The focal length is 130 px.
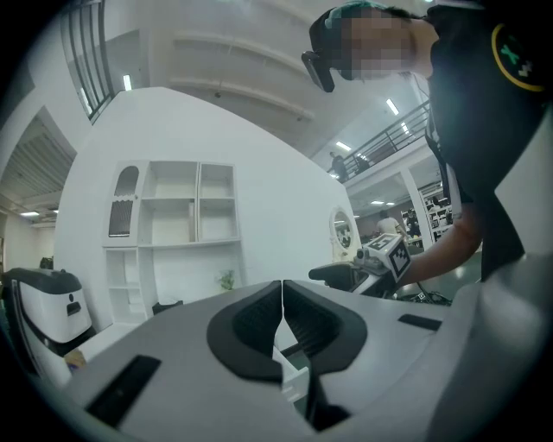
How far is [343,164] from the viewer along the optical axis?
502.6cm

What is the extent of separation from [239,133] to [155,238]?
60.56 inches

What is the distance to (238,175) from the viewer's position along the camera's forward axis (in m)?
1.31

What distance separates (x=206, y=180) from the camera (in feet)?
3.73

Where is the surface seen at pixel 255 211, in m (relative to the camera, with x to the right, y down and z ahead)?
(-0.209, -0.059, 1.284)

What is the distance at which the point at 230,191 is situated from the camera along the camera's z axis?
3.783 ft

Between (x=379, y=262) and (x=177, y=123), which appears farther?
(x=177, y=123)

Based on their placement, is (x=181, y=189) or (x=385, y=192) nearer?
(x=181, y=189)

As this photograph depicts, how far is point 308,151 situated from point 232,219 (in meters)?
6.35

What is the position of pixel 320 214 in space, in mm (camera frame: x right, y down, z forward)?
(629, -46, 1778)

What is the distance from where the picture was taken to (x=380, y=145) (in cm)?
385.6

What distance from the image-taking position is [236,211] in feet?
3.06

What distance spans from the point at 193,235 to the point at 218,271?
0.39m

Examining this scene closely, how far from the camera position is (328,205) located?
6.358 feet

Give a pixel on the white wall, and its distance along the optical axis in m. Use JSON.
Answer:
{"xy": [276, 173], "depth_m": 1.586}

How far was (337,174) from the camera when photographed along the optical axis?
5.24 meters

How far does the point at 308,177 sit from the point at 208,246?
63.97 inches

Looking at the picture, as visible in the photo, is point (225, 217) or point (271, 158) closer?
point (225, 217)
